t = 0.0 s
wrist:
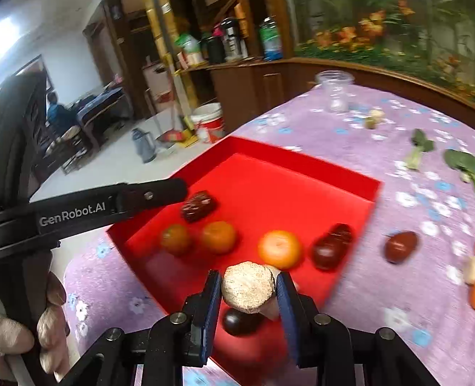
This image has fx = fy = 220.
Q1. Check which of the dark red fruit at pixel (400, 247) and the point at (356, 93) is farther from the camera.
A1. The point at (356, 93)

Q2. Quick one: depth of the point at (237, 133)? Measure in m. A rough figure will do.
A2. 0.40 m

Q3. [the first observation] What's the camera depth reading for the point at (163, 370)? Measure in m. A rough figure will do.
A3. 0.05 m

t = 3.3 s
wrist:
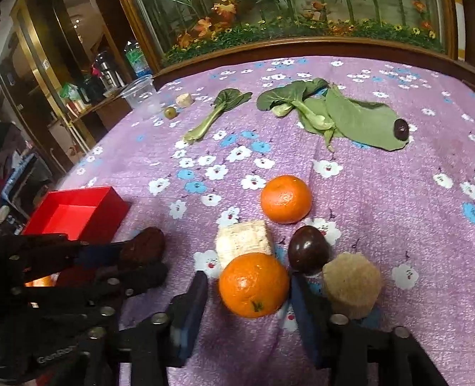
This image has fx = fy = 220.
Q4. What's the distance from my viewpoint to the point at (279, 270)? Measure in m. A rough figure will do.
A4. 0.10 m

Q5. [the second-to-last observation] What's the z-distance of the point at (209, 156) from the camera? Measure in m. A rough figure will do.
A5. 0.32 m

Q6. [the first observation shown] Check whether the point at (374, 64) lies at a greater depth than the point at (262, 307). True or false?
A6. True

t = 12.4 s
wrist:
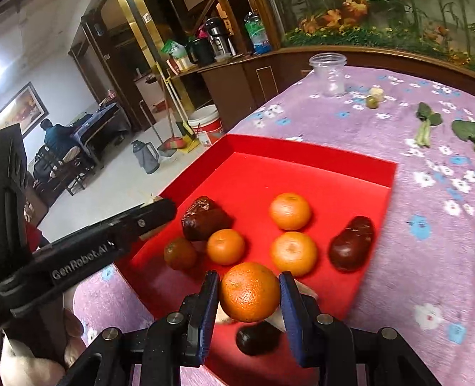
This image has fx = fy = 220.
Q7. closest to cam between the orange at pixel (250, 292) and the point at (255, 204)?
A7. The orange at pixel (250, 292)

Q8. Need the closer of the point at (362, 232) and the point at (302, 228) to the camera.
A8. The point at (362, 232)

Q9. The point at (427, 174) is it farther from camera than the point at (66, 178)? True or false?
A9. False

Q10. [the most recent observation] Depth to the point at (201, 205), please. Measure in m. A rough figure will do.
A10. 0.23 m

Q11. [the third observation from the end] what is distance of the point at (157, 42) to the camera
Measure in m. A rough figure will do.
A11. 1.78 m

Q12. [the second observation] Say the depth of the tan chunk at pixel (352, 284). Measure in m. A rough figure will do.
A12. 0.09 m

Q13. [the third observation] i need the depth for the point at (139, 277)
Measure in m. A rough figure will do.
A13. 0.22 m

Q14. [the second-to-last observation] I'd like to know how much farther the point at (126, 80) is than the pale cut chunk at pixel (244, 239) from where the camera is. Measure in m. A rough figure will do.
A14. 1.21 m

